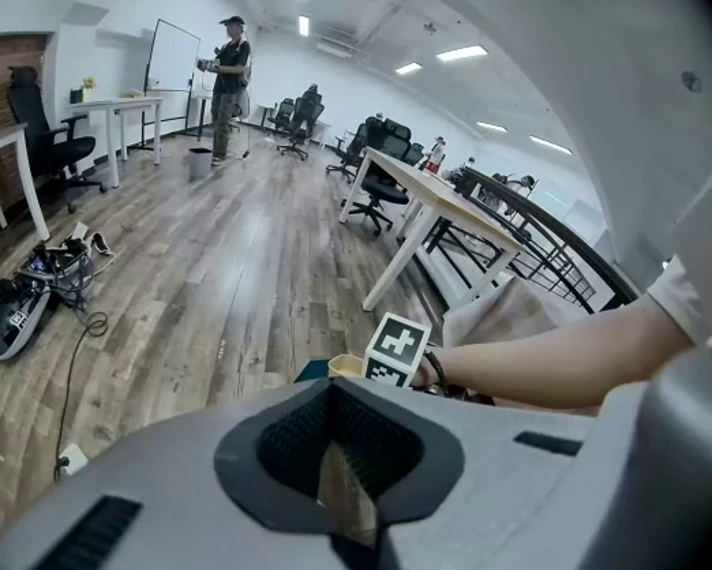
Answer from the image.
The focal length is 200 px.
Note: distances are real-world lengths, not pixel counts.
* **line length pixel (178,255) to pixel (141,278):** 25.4 cm
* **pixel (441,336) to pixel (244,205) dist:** 190.2 cm
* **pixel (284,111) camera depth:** 424.8 cm
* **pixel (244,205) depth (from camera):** 155.8 cm
